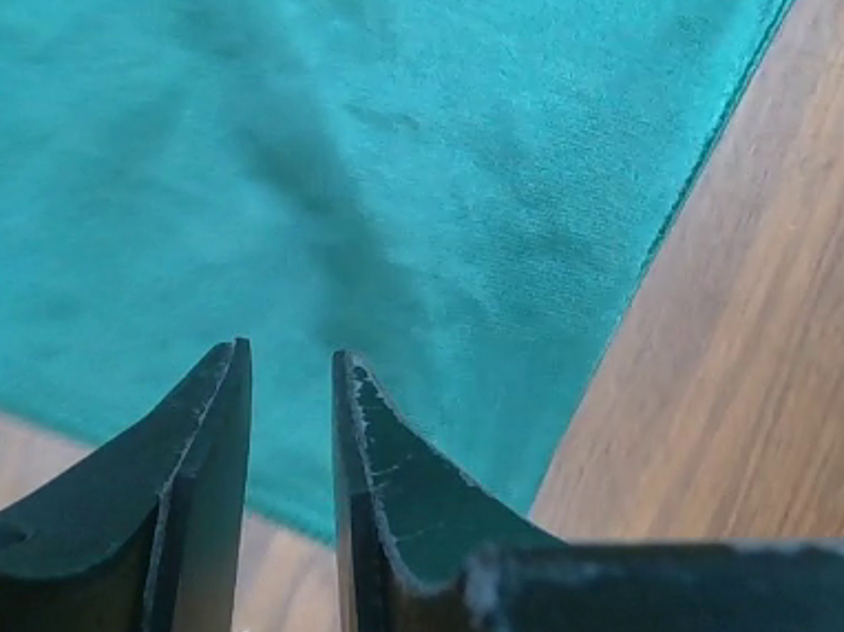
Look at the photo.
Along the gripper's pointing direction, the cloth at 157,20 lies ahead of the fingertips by 105 mm.
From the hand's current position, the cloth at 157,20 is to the left.
